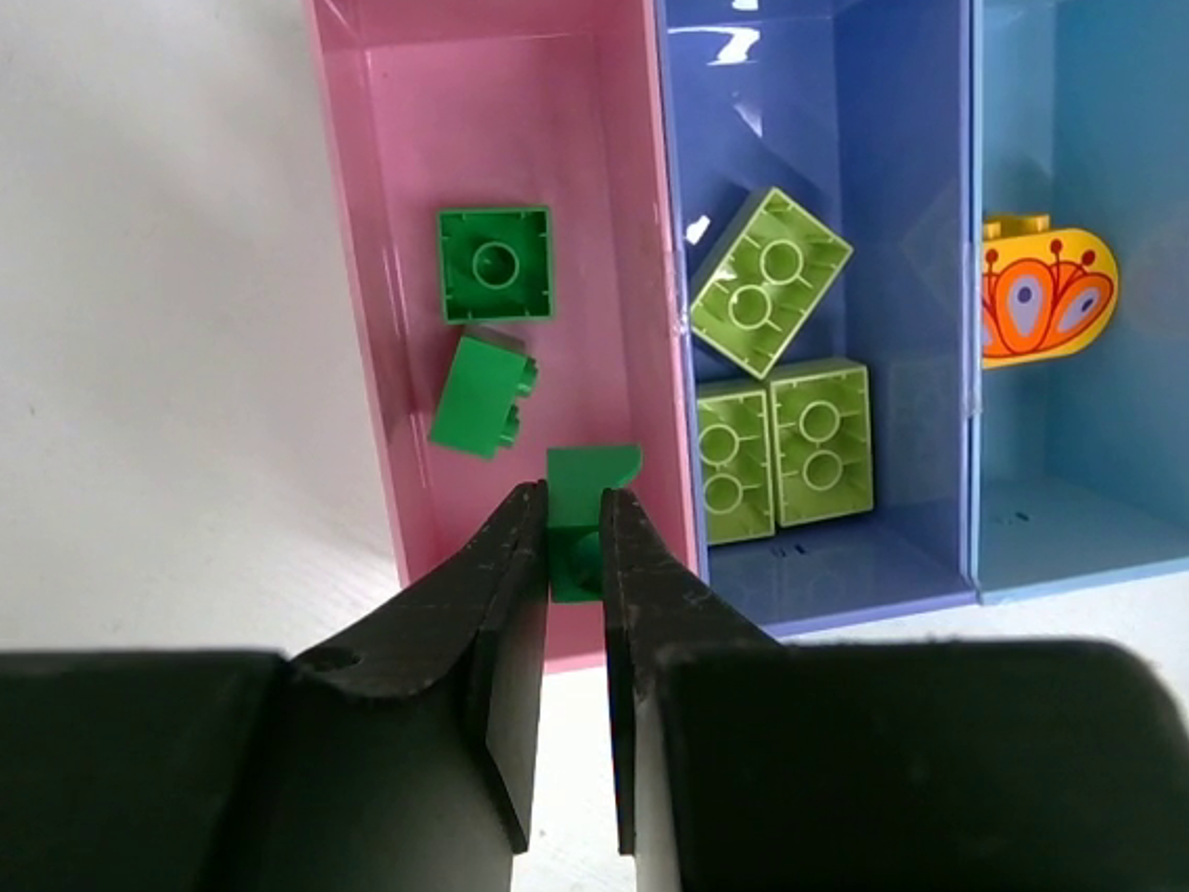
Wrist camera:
Horizontally in the image, the green brick at [819, 398] is, relative to the small dark green lego at [495, 248], to the right.
the on-screen vertical direction for getting the small dark green lego at [495, 248] to the green brick at [819, 398] is down
